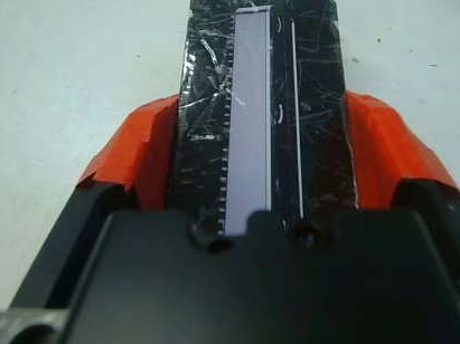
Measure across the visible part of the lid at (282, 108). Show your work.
True size ~ 5.9 cm
Edge pixels: (178, 108), (346, 108)
Size in pixels = 346 - 178 = 168 px
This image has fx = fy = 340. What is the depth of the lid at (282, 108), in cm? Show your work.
Distance from the camera = focal length * true size / size in pixels = 340 * 5.9 / 168 = 11.9 cm
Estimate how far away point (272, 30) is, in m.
0.133
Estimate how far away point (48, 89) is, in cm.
16.4
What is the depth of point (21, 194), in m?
0.131
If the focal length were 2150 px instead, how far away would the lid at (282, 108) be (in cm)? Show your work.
Distance from the camera = focal length * true size / size in pixels = 2150 * 5.9 / 168 = 75.5 cm
